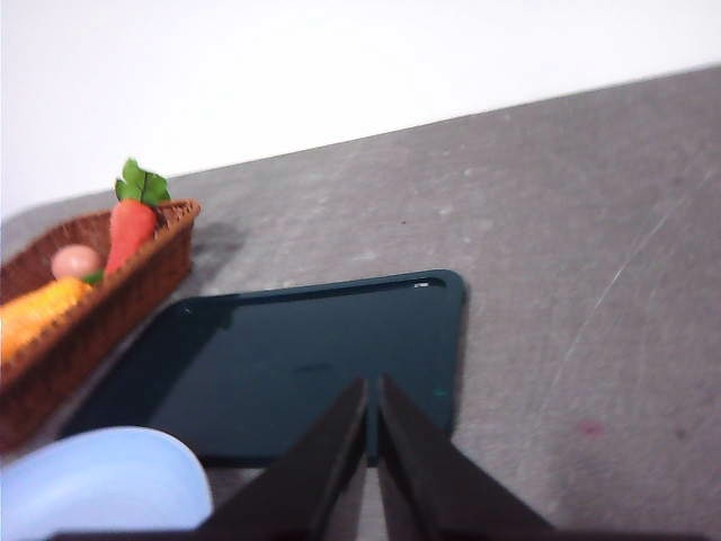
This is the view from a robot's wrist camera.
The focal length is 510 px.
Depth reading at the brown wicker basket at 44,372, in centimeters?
35.4 cm
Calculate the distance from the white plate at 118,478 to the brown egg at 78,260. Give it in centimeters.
28.5 cm
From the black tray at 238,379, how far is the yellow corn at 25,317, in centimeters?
19.7 cm
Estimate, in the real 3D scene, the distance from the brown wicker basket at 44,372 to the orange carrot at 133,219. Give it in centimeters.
16.8 cm
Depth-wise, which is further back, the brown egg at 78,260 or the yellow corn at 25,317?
The brown egg
